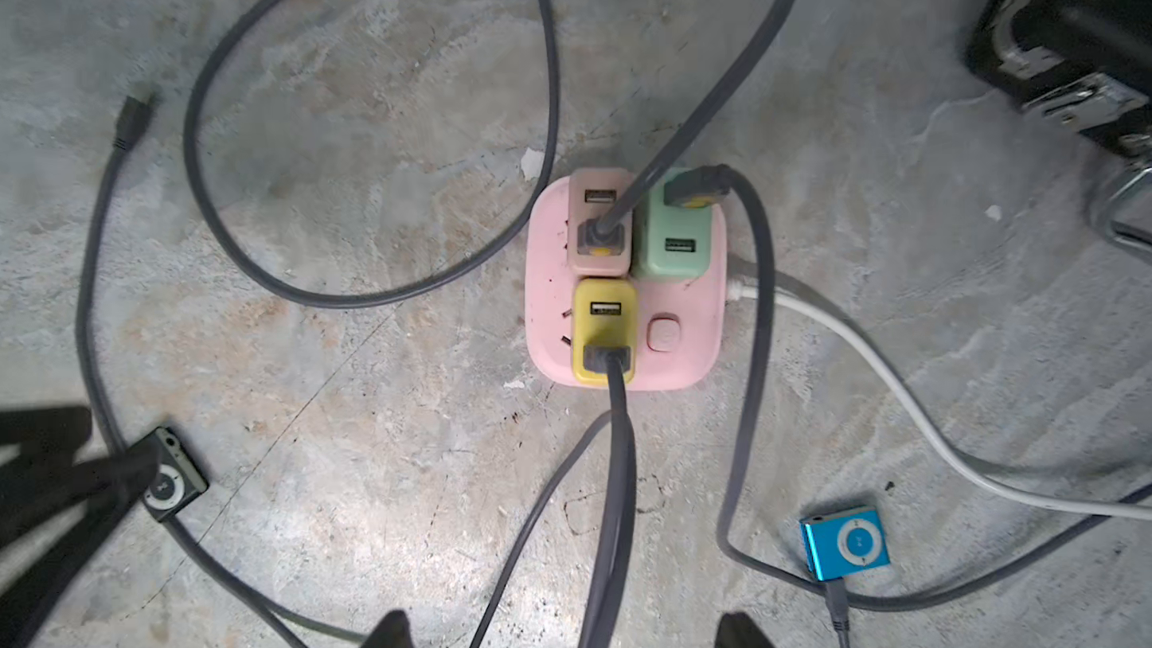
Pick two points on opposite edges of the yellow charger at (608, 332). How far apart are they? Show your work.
Real size: about 2.5 cm
Edges: (573, 331), (635, 333)
Apparent size = sqrt((635 - 573)^2 + (333 - 331)^2) = 62 px
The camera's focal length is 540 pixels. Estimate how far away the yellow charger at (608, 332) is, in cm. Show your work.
Depth = focal length * real size / apparent size = 540 * 2.5 / 62 = 21.8 cm
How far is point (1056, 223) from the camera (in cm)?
29.2
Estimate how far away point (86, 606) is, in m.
0.299
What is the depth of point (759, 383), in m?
0.286
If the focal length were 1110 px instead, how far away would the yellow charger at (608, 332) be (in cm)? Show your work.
Depth = focal length * real size / apparent size = 1110 * 2.5 / 62 = 44.8 cm
